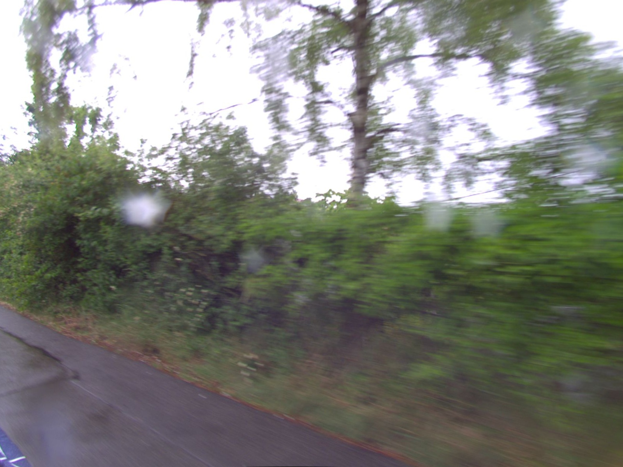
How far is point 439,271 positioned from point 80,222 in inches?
230

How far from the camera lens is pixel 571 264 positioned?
2261mm

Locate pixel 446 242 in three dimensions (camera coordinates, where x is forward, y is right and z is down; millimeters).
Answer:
(2828, 961, 60)

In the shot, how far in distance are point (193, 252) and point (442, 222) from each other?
11.3 ft

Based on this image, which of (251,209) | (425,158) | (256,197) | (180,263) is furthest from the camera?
(425,158)

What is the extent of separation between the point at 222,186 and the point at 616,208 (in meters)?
4.27

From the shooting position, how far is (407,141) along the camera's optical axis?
493 cm

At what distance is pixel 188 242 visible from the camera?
5.31m

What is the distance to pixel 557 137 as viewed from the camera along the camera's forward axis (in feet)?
9.22

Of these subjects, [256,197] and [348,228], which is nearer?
[348,228]

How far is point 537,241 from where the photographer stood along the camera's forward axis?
2416mm

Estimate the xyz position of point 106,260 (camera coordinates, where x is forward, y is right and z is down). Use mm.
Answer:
(6367, -3438, 449)

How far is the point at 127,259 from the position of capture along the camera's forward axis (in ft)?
19.9

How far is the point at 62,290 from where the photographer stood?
7827 mm

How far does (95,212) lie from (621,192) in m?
5.67

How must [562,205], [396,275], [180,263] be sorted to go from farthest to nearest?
[180,263], [396,275], [562,205]

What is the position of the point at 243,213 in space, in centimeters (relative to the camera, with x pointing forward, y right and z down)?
(473, -84, -24)

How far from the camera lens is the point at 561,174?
2.94 m

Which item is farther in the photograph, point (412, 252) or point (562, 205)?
point (412, 252)

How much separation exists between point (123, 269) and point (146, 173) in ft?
5.79

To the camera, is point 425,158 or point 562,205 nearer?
point 562,205

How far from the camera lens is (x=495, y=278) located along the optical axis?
291 centimetres

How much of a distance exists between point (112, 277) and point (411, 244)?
17.1ft
